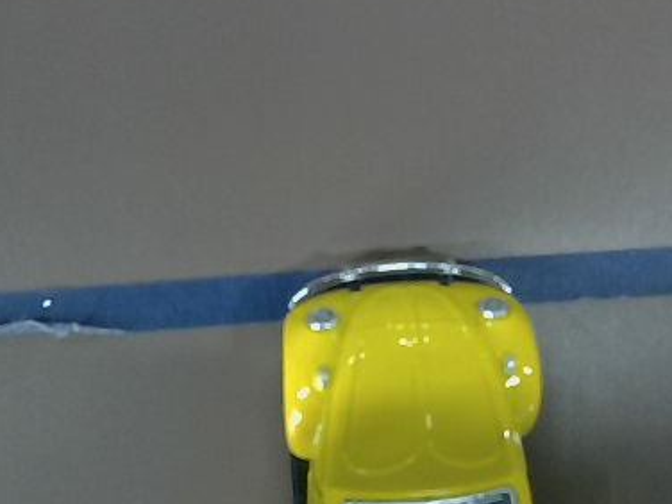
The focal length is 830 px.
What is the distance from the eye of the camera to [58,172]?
16.7 centimetres

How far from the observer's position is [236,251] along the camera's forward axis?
170 mm

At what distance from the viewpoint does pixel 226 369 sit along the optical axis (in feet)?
0.57

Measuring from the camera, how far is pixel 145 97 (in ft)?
0.55

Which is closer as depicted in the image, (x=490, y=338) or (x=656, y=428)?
(x=490, y=338)

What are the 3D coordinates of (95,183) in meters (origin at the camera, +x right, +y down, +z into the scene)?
(-0.048, -0.014, 0.168)

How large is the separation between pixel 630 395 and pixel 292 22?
0.11 meters

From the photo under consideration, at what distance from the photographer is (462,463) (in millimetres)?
142

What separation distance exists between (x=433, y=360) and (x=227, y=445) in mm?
53

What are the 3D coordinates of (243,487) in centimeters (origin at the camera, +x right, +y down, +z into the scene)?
(-2.0, 5.0, 17.5)

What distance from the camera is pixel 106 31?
0.17 m

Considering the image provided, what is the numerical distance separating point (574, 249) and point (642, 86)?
36 millimetres

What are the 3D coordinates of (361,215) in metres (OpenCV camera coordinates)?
(0.005, -0.008, 0.171)

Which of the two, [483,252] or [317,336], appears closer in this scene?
[317,336]

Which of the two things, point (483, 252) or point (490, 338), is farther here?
point (483, 252)

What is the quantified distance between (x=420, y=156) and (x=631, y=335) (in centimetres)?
6.0

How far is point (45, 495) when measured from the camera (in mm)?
172

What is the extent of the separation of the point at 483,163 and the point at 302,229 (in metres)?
0.04

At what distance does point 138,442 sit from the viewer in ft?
0.57

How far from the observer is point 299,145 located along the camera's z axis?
0.17 m

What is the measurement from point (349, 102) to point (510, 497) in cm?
8.3
